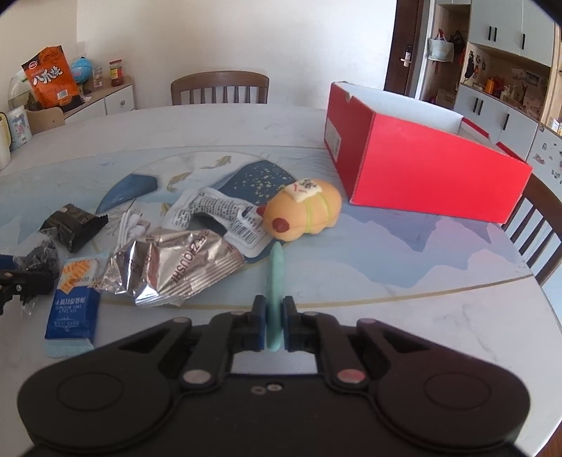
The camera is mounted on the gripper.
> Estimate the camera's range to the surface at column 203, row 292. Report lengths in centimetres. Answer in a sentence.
The distance from the camera to the surface at column 203, row 292 is 18.5 centimetres.
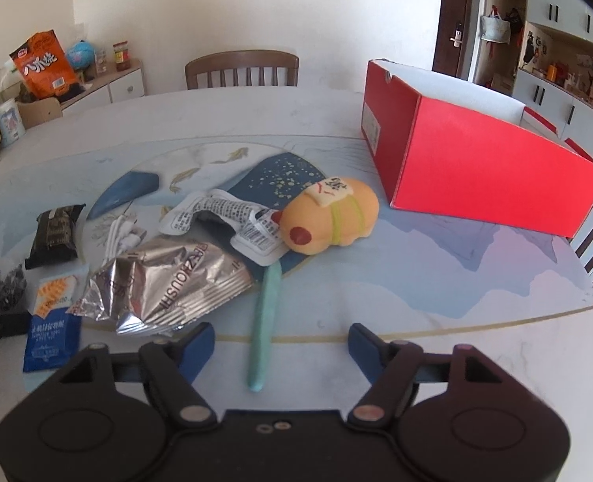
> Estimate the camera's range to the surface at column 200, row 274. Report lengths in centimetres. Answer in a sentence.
The distance from the camera to the surface at column 200, row 274 is 15.6 centimetres.
